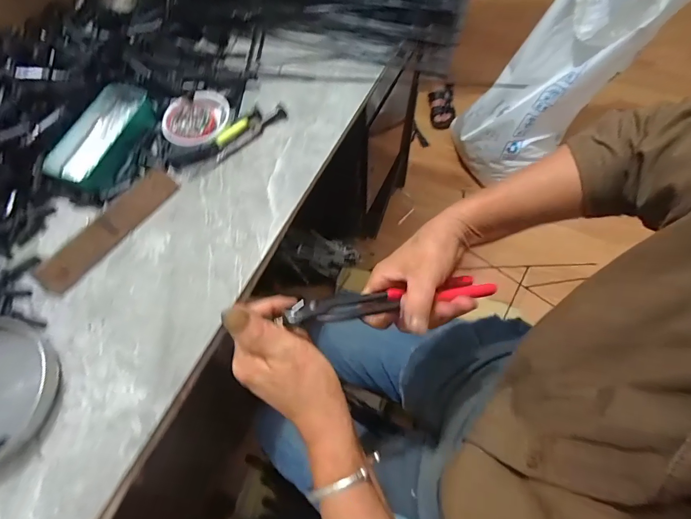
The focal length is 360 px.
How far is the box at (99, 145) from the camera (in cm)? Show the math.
Edges: (143, 89), (66, 182)
Actual size across the line of sight ~ 15.6 cm
Size in the image = sqrt((143 - 66)**2 + (182 - 89)**2) = 121 px
Distance from the camera = focal length * actual size / size in the image = 360 * 15.6 / 121 = 46.4 cm
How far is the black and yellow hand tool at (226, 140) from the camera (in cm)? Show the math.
Edges: (169, 165), (285, 111)
Actual size across the line of sight ~ 16.8 cm
Size in the image = sqrt((285 - 169)**2 + (165 - 111)**2) = 128 px
Distance from the camera = focal length * actual size / size in the image = 360 * 16.8 / 128 = 47.2 cm
